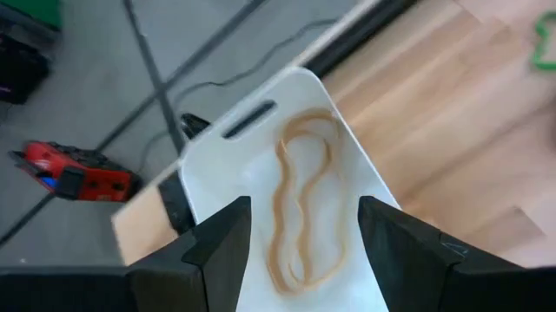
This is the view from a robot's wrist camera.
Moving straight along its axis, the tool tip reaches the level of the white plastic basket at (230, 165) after 0.15 meters.
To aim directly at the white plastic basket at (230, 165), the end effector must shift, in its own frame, down.
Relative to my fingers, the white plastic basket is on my left.
